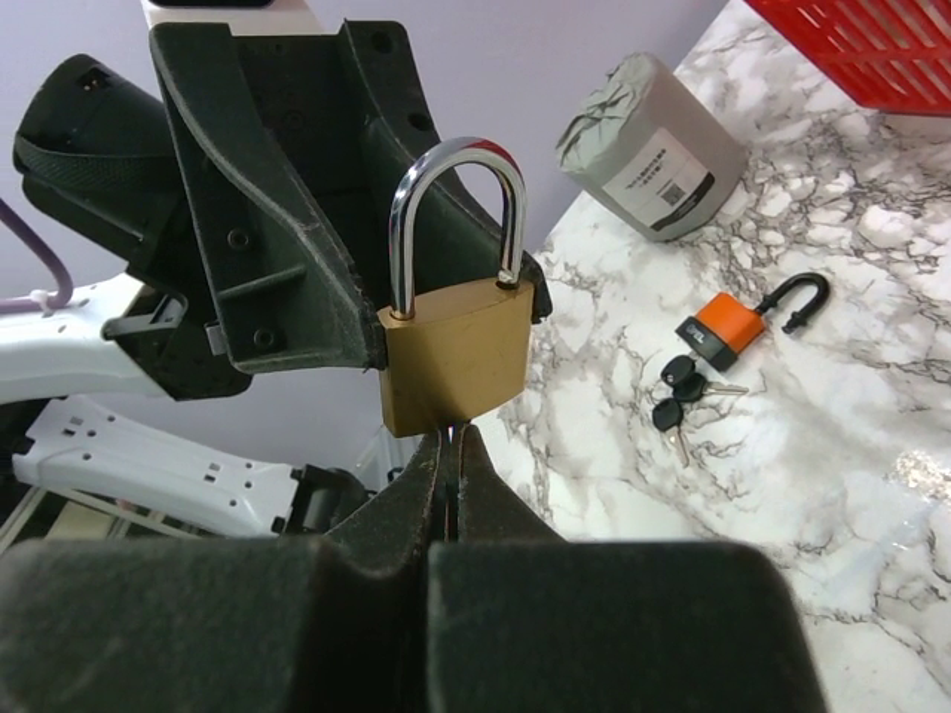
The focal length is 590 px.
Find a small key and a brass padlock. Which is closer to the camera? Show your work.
Small key: pixel (669, 412), depth ≈ 39.7 cm
Brass padlock: pixel (456, 340), depth ≈ 12.4 cm
Comparison: 12.4 < 39.7
Answer: brass padlock
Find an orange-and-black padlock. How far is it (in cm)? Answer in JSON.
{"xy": [724, 327], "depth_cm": 37.3}
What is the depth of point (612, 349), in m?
0.490
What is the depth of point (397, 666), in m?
0.055
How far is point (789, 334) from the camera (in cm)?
35.4
